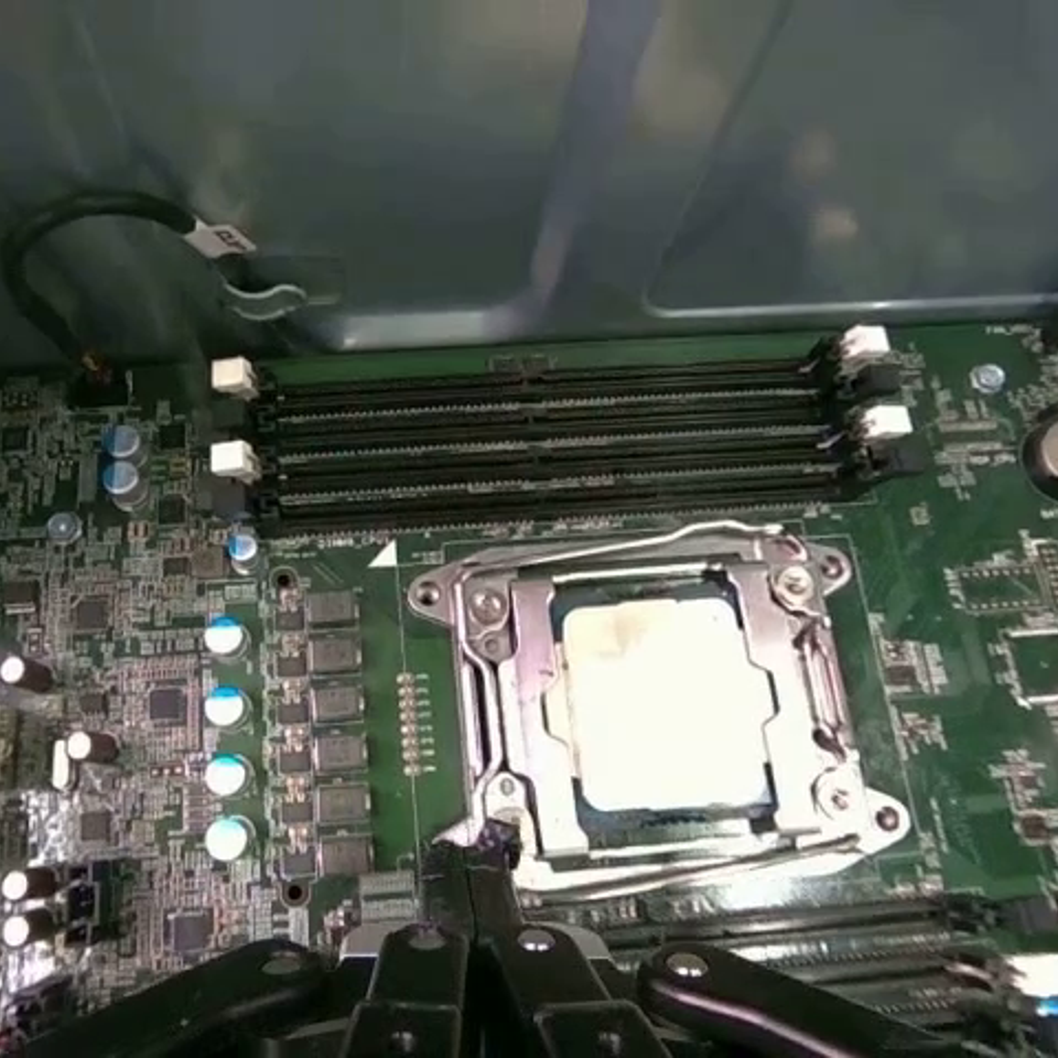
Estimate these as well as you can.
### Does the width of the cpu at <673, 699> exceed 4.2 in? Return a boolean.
false

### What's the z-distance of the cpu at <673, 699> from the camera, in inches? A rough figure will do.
7

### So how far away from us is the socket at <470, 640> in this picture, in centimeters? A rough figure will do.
19

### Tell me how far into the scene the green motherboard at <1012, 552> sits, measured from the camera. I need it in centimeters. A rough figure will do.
21

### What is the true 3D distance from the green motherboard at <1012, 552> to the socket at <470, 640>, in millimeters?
135

